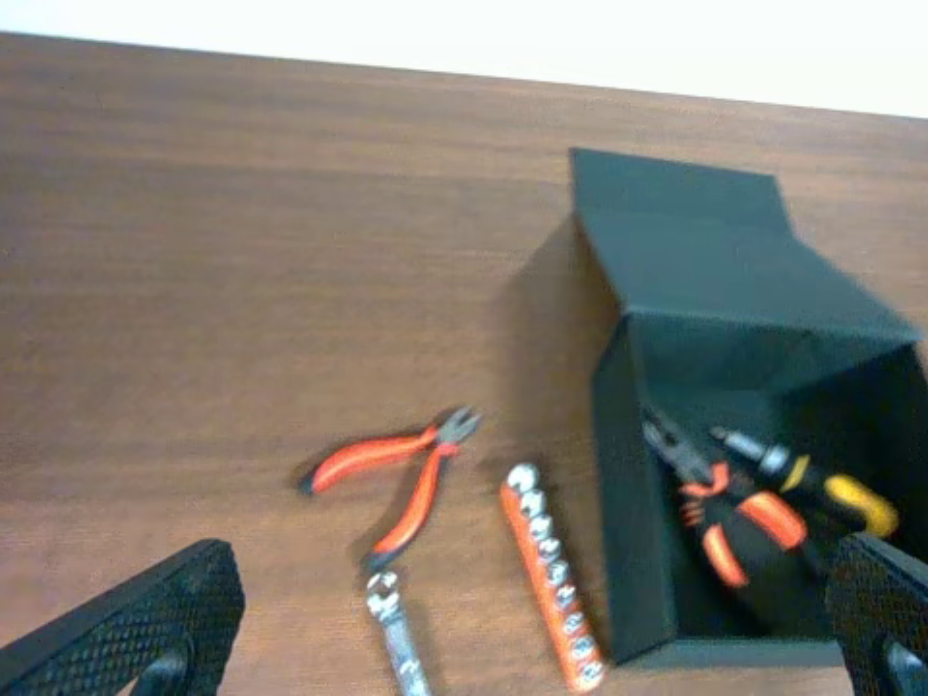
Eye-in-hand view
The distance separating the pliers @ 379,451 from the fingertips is 11.3 in.
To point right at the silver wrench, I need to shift 3.2 in left and 7.4 in down.
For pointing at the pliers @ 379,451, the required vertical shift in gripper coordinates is down.
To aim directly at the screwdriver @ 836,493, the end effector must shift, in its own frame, down.
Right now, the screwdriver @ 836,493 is 13.7 in from the gripper tips.
